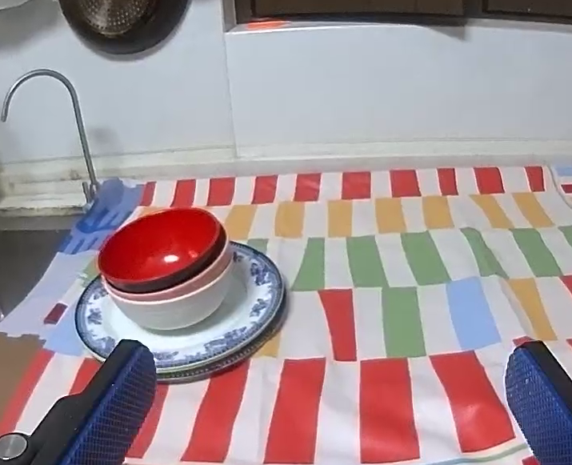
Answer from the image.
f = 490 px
1. how far apart the spot at pixel [516, 23] and the spot at pixel [348, 10]
I need it in cm.
26.4
2. depth of the spot at pixel [348, 10]
I need it in cm.
66.4
3. Give me the range from the camera to the spot at pixel [198, 272]. I need it in cm.
41.2
4. Report the depth value at the spot at pixel [516, 23]. I need it in cm.
64.9
